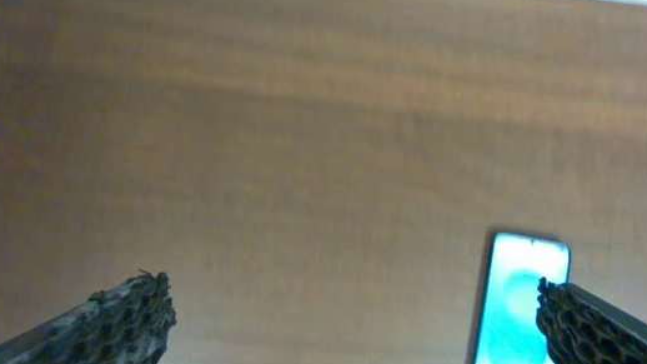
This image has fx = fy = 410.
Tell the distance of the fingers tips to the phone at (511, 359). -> Estimated at 35.6 cm.
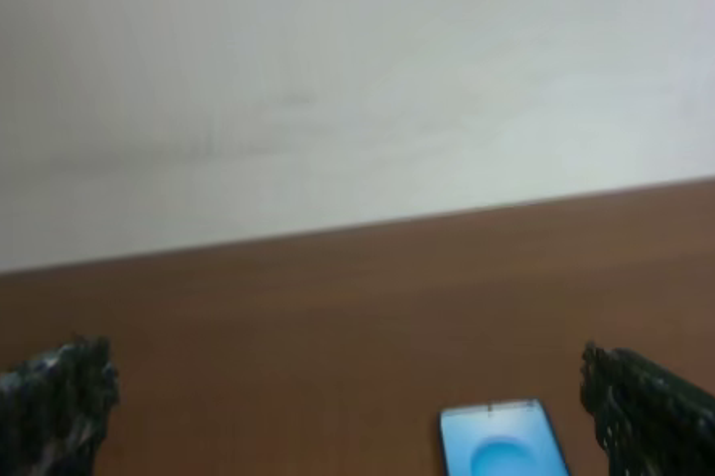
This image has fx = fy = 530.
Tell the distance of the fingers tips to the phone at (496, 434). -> Estimated at 31.1 cm.
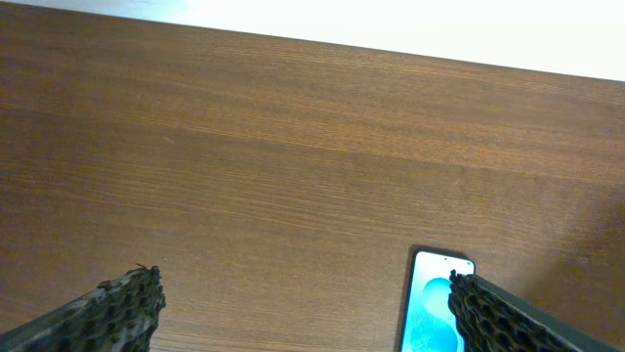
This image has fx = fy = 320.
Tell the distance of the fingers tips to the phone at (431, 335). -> Estimated at 35.6 cm.
